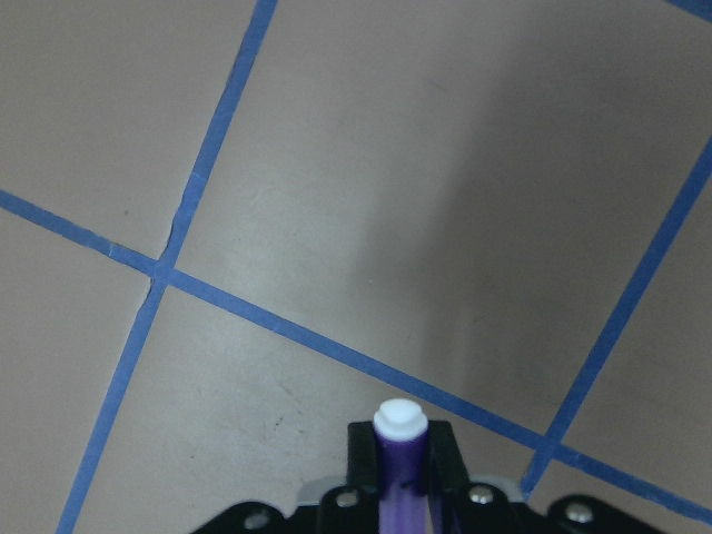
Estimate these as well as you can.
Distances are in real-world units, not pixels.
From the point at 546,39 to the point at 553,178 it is 6.9 cm.
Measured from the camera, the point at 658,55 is 25.7 cm away.
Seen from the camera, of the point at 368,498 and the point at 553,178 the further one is the point at 553,178.
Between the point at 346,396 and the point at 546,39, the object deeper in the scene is the point at 346,396.
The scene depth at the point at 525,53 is 26.1 cm.
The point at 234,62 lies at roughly 27.1 cm from the camera.
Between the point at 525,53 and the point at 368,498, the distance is 23.3 cm.
